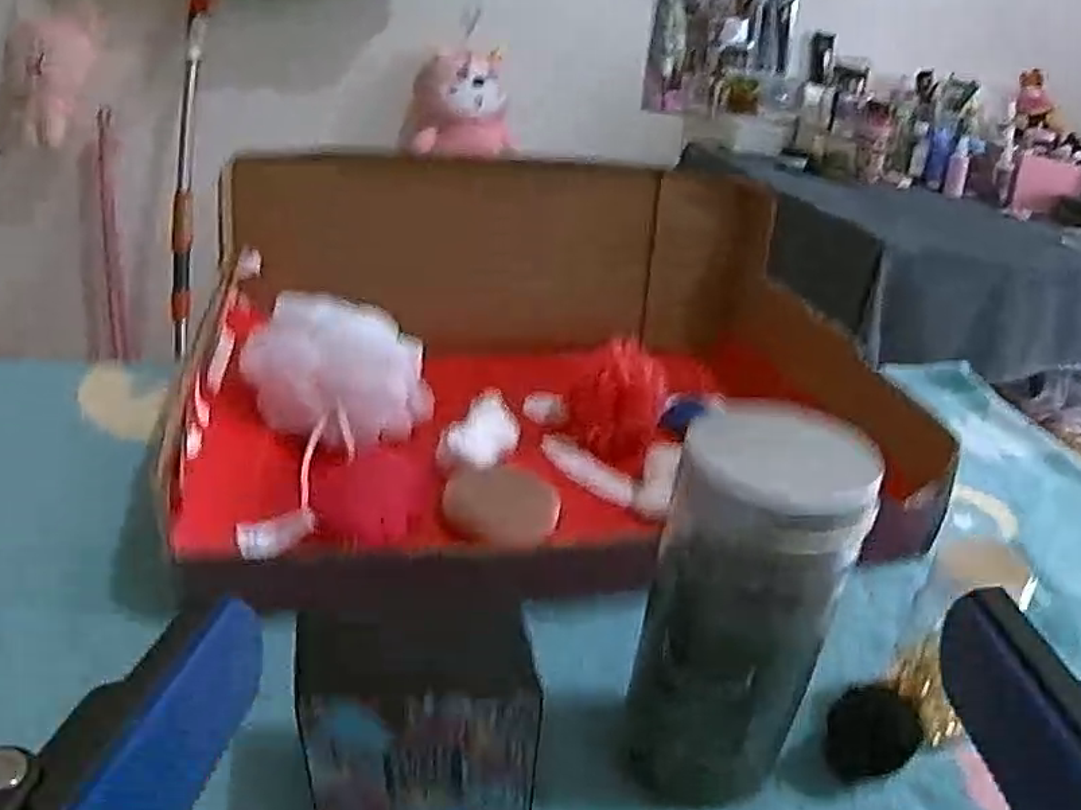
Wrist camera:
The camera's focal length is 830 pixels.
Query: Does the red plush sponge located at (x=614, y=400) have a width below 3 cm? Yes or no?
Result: No.
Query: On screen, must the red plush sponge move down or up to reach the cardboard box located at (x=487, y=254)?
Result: Up.
